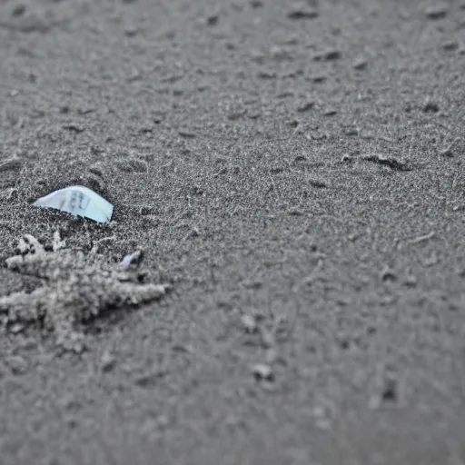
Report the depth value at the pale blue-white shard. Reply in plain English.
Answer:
Its depth is about 51 centimeters.
